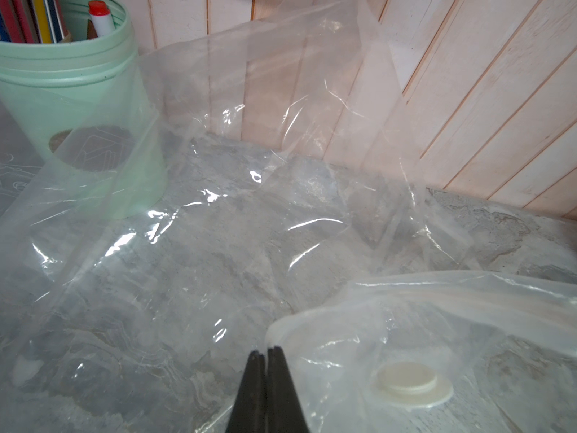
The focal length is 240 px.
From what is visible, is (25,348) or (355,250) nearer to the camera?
(25,348)

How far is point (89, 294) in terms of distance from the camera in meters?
0.20

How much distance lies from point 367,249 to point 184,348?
0.21 metres

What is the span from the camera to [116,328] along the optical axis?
19.0 centimetres

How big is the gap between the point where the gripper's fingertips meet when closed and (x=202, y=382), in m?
0.13

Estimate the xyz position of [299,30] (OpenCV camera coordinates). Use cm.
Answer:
(1.1, -19.8, 27.9)

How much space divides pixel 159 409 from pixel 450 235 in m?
0.36

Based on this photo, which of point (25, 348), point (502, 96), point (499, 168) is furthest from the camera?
point (499, 168)

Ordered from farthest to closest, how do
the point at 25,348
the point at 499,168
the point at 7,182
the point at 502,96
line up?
the point at 499,168
the point at 502,96
the point at 7,182
the point at 25,348

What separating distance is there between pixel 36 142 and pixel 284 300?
241 mm

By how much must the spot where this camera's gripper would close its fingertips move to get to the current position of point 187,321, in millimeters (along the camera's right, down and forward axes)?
(-81, 35, 112)

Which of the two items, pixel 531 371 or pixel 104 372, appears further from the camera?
pixel 531 371

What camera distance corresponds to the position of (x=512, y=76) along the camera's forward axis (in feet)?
0.99

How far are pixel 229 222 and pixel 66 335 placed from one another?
0.549 feet

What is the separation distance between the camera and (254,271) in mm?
246

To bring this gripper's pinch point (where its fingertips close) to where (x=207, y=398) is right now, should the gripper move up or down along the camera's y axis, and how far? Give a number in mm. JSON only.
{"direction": "down", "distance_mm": 79}

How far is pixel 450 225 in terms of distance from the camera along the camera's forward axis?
343 millimetres

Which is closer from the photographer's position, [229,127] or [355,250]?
[355,250]

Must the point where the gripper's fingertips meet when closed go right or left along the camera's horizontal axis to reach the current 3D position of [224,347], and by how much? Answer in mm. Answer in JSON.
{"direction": "left", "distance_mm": 47}

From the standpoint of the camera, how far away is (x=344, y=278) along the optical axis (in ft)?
0.86

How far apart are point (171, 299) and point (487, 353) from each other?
307mm

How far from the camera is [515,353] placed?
0.26 meters

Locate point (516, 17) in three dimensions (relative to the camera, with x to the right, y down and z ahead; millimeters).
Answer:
(226, -186, 266)

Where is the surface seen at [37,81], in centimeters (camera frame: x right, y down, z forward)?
(-16.0, -8.1, 14.1)

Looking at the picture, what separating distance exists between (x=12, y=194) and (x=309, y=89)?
35.7 cm

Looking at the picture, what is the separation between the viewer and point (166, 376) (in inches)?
7.11

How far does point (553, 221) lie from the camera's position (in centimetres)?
39.5
